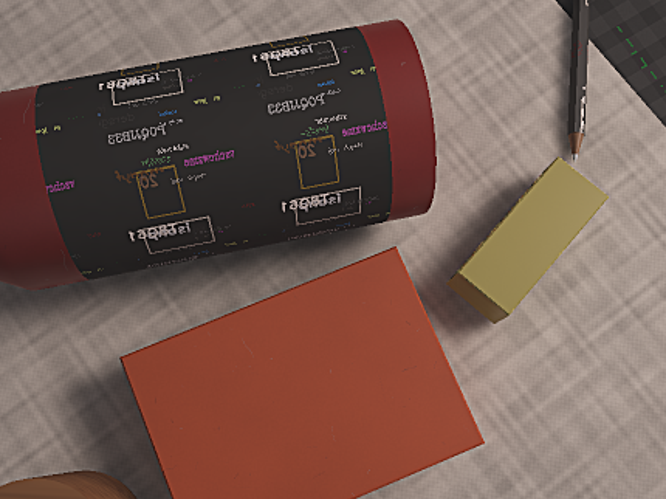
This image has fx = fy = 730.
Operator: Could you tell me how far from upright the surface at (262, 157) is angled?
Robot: 62 degrees
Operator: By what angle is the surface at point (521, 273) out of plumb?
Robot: 90 degrees
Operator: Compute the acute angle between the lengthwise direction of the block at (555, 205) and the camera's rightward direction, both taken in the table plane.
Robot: 49 degrees
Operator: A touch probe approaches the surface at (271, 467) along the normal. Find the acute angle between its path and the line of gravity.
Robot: 0 degrees
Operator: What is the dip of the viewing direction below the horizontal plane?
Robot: 75 degrees
